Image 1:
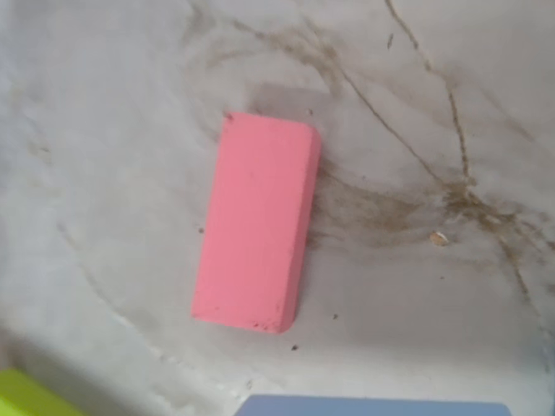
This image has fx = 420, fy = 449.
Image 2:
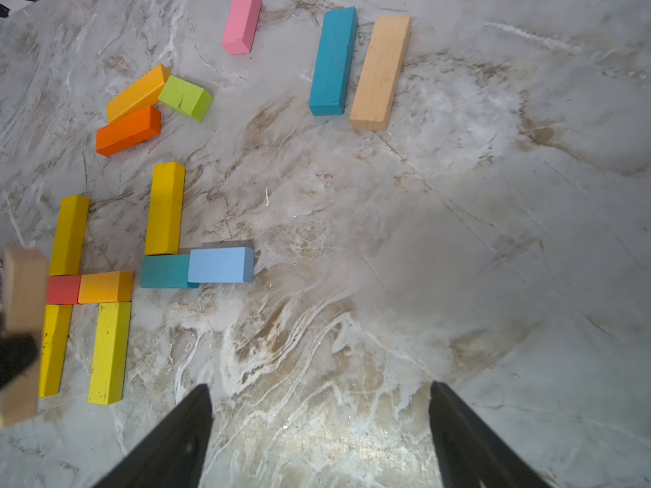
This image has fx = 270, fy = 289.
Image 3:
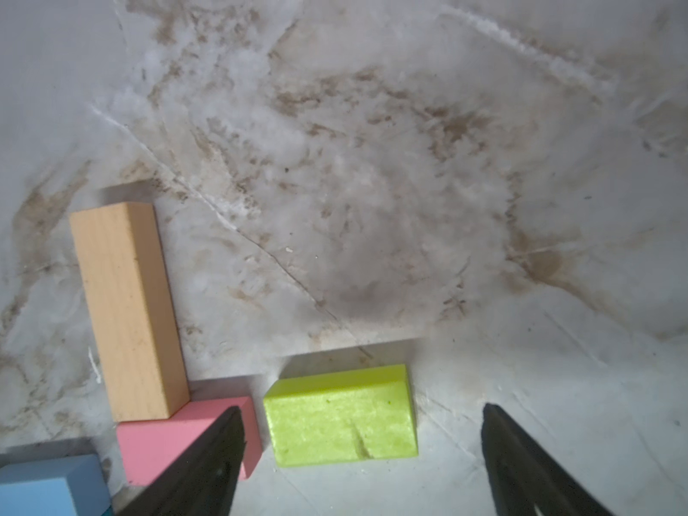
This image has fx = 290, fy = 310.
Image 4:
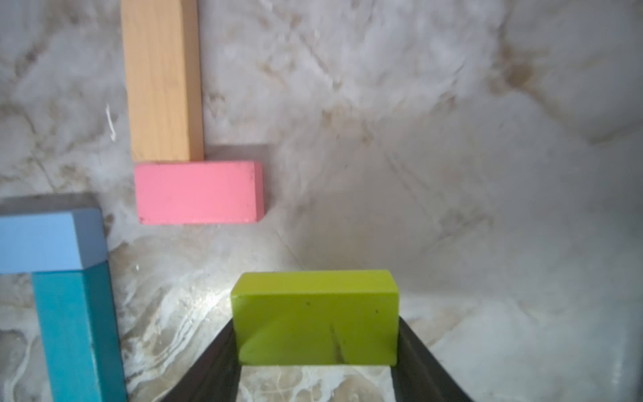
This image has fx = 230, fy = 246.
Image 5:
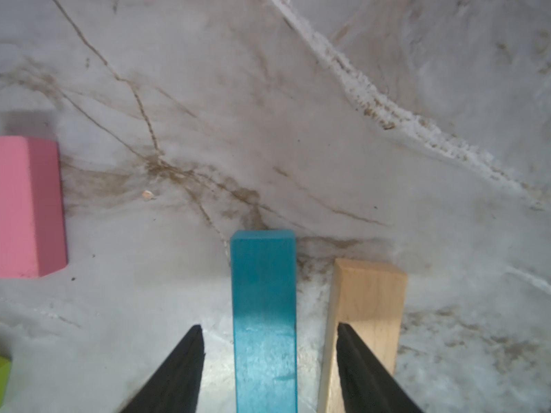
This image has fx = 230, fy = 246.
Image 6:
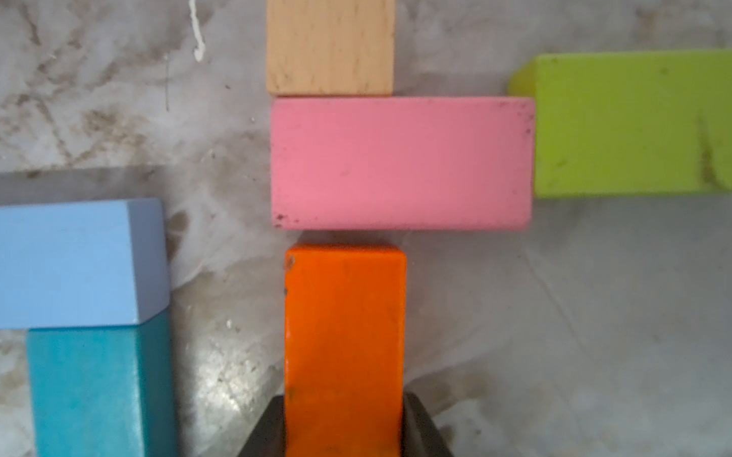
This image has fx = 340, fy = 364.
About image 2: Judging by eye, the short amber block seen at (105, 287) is 11.0in from the camera.
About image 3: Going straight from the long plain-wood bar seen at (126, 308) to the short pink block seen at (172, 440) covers 2.3in.
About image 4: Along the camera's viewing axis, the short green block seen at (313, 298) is 3.1in out.
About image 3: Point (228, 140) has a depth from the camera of 5.1in.
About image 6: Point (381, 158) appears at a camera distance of 3.1in.
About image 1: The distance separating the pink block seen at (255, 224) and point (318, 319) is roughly 1.4in.
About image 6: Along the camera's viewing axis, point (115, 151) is 3.5in out.
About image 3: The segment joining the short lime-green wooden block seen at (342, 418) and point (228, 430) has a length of 1.8in.
